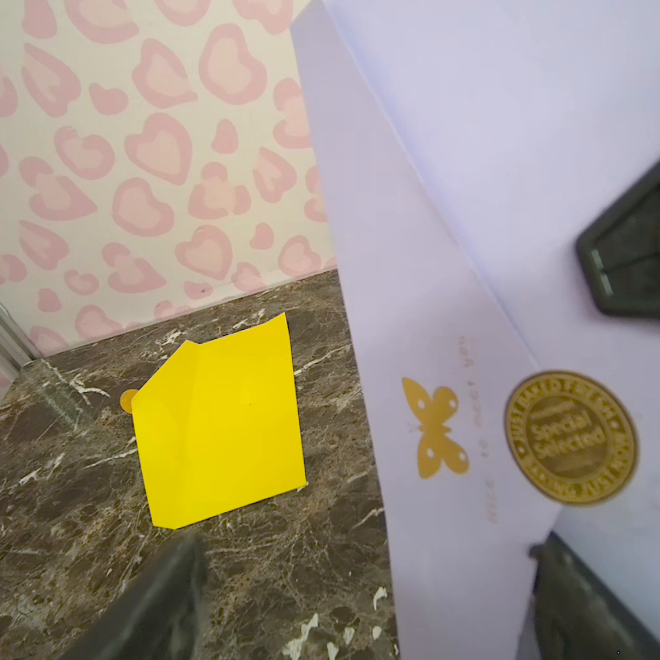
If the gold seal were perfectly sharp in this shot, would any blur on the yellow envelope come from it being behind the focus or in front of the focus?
Behind the focus

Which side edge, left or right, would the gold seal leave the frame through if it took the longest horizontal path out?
Left

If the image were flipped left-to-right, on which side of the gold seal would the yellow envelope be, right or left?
Right

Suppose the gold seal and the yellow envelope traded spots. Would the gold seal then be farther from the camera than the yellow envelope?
Yes

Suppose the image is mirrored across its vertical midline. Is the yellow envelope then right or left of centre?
Right

